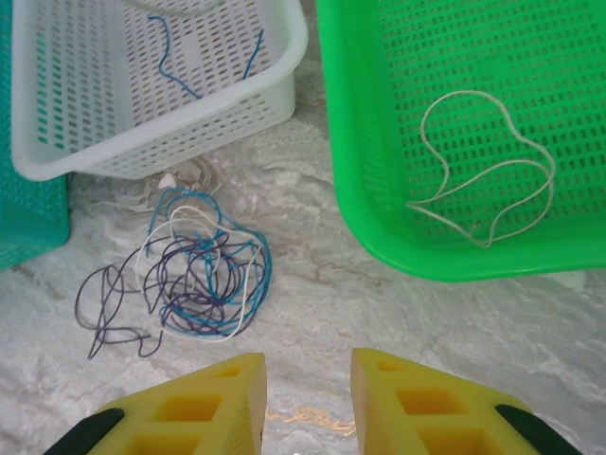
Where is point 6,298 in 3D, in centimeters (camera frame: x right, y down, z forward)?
(-33.0, 7.8, 40.5)

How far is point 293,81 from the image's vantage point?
0.308 metres

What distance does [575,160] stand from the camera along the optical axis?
0.278 metres

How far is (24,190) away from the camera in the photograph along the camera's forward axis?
339 mm

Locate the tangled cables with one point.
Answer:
(199,276)

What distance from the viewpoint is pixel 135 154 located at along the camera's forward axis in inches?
12.49

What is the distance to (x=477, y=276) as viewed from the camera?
0.631 ft

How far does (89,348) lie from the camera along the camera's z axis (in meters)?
0.358

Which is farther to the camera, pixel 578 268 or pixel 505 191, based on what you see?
pixel 505 191

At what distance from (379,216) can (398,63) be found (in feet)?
0.632

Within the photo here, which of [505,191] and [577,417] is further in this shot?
[505,191]

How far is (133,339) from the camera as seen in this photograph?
0.343 m

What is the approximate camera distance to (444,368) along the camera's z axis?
10.66 inches

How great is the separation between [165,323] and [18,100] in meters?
0.237

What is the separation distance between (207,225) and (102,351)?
15.8cm

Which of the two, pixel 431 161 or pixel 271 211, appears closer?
pixel 431 161

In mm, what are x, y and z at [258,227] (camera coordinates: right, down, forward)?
(-43, 0, 344)

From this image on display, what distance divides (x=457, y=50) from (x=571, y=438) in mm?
312
